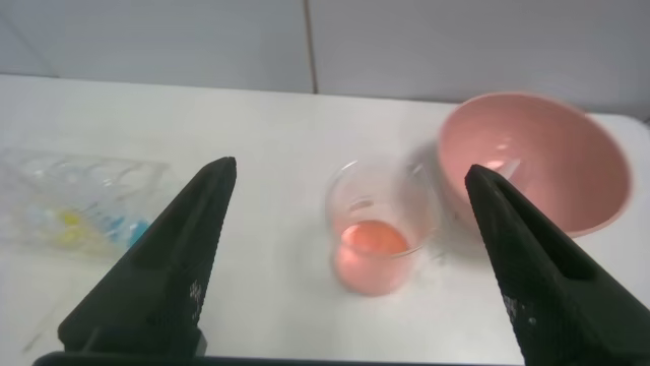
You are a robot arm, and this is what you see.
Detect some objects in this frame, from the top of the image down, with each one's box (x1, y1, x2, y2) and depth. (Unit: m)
pink bowl: [438, 93, 631, 237]; 0.312 m
clear glass cup: [326, 159, 441, 296]; 0.313 m

